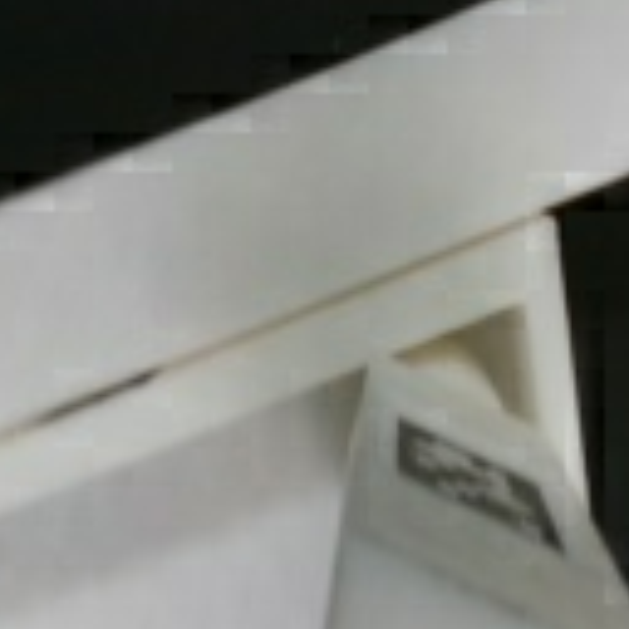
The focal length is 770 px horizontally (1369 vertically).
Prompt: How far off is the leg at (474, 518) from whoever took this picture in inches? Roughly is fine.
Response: 3 inches

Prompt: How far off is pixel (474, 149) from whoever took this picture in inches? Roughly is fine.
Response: 5 inches

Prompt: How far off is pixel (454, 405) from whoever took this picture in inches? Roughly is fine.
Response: 5 inches

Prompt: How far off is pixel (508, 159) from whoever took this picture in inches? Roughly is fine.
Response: 5 inches

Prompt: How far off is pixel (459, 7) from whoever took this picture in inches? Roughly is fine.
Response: 6 inches

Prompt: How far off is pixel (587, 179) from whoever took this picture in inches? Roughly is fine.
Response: 5 inches

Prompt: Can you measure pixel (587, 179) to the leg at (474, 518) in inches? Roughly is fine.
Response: 2 inches

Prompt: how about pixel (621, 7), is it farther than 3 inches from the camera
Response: yes

